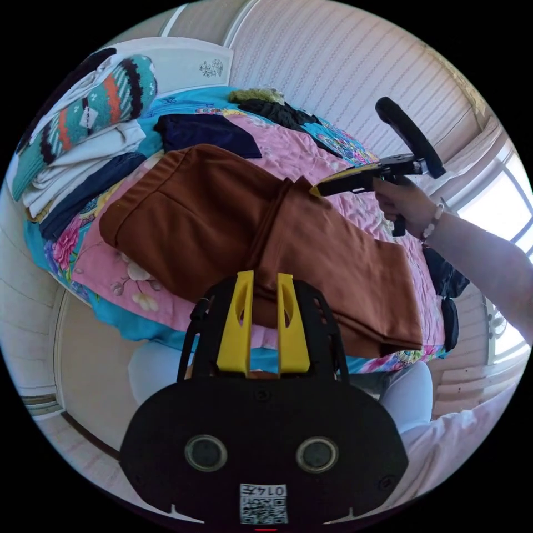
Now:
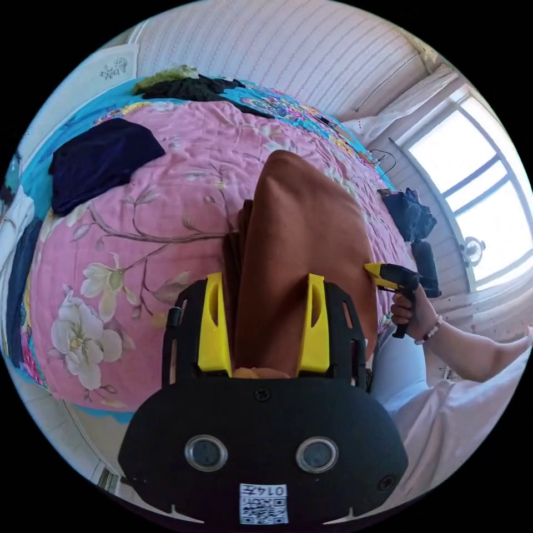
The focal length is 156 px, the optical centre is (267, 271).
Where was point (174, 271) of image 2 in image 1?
hidden
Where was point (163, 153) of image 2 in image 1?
[260, 156]
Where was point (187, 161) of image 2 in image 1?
[277, 168]
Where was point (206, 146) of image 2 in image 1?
[291, 163]
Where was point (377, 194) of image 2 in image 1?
[419, 244]
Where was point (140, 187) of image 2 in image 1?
hidden
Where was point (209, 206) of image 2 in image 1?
hidden
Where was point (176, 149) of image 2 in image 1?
[270, 157]
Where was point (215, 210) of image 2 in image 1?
hidden
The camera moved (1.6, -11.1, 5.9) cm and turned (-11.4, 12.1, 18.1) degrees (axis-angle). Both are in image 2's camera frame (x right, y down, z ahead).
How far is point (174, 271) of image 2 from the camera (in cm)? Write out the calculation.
In image 1: hidden, so can't triangulate
Depth: about 18.5 cm
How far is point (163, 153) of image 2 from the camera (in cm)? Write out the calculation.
In image 1: (260, 156)
Lens distortion: too large to triangulate
Depth: about 22.4 cm
